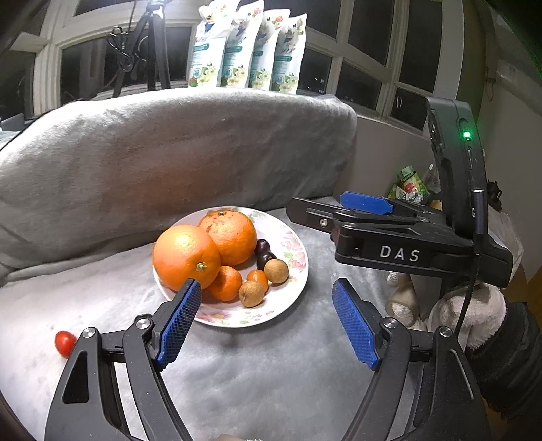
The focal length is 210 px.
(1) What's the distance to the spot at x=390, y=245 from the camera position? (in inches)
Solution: 3.4 in
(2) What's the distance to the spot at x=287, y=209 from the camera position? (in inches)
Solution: 6.2 in
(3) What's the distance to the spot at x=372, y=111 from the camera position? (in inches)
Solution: 56.2 in
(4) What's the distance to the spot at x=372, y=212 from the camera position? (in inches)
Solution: 7.8 in
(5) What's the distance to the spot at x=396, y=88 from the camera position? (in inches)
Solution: 51.0 in
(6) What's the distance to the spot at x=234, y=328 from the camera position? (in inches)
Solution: 7.6 in
